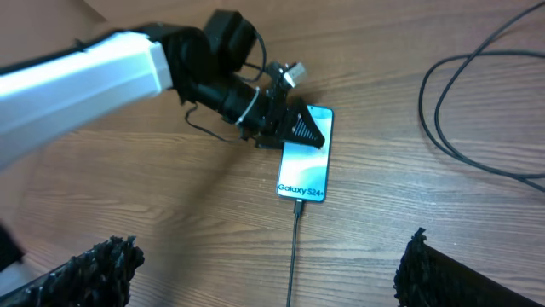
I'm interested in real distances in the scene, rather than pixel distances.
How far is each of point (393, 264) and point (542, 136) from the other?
9.81 inches

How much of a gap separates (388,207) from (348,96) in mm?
193

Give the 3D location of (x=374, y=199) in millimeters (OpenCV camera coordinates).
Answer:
(152, 68, 403)

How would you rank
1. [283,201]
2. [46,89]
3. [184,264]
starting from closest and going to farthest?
[46,89] < [283,201] < [184,264]

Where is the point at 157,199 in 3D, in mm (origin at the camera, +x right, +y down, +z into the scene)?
(-228, 95, 562)

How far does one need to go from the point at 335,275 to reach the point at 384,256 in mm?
73

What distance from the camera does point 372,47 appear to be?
48.1 cm

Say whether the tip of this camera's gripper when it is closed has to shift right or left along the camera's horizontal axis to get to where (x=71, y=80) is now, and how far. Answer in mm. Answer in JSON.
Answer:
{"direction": "left", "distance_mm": 164}

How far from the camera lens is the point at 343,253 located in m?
0.396

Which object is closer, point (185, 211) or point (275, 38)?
point (185, 211)

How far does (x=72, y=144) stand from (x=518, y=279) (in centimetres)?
93.3

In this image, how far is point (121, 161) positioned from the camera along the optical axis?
25.21 inches

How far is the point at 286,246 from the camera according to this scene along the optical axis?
431mm

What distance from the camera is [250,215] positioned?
47.1 cm

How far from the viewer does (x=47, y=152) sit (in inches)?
30.46

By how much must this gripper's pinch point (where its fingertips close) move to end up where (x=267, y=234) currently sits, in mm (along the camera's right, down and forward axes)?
(-3, 98, 354)

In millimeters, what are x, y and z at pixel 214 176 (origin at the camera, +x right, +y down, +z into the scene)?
(-106, 47, 525)

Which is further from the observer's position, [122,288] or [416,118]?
[416,118]

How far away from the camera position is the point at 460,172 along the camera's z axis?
0.371 metres

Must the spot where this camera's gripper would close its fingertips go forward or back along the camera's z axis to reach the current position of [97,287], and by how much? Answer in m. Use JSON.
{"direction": "back", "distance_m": 0.020}

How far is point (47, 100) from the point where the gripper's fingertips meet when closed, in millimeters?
229

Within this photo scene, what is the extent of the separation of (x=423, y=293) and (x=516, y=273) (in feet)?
1.147

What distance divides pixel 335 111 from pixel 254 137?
15.2cm

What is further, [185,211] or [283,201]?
[185,211]

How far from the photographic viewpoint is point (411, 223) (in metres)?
0.374

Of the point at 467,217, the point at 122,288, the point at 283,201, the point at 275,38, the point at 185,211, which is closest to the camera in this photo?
the point at 122,288

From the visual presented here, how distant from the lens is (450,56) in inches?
16.69
